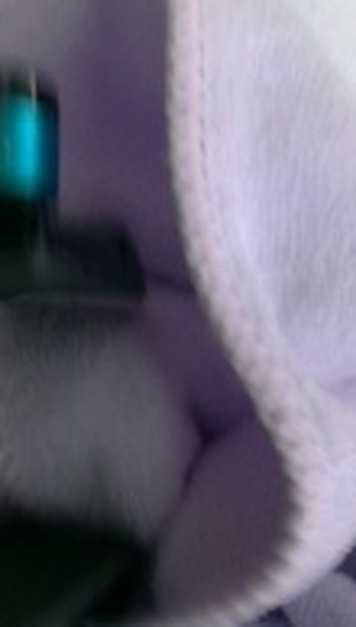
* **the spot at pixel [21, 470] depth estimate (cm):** 9
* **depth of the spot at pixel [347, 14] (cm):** 22
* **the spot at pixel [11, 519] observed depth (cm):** 9
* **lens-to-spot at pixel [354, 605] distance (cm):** 9
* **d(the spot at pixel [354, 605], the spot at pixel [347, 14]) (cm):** 18
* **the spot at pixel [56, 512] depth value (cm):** 9
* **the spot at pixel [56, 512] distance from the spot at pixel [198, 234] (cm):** 4
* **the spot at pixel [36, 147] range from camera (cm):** 8
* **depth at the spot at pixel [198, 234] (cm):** 8
